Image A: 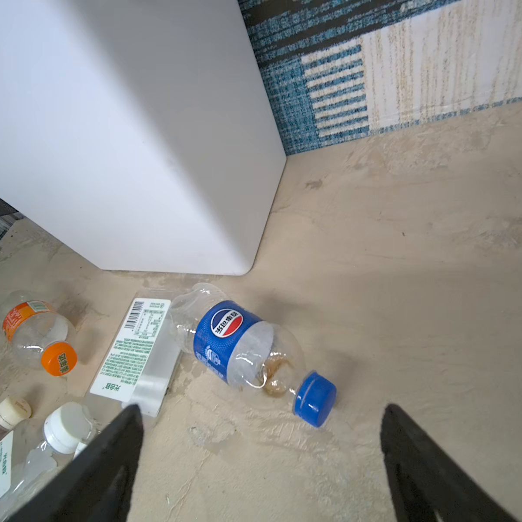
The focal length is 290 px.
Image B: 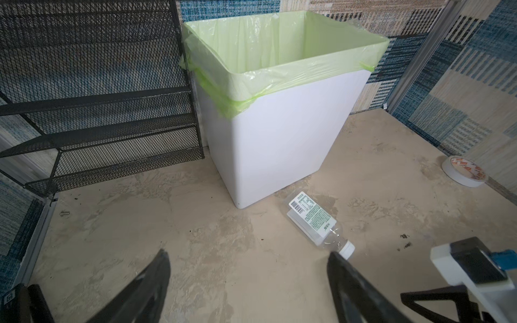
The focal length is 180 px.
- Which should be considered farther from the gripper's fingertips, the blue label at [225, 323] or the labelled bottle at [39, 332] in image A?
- The labelled bottle
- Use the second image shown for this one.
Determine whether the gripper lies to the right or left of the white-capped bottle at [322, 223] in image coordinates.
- Left
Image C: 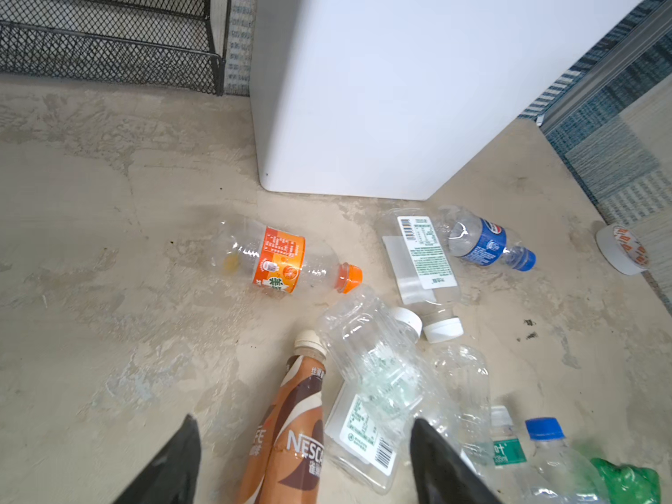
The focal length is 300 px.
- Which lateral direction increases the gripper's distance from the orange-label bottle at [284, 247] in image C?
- Right
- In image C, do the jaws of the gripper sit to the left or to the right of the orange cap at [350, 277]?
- Left
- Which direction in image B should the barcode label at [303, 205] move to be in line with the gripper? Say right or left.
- Left
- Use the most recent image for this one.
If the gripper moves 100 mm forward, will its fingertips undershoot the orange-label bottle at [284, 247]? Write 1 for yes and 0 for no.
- 1
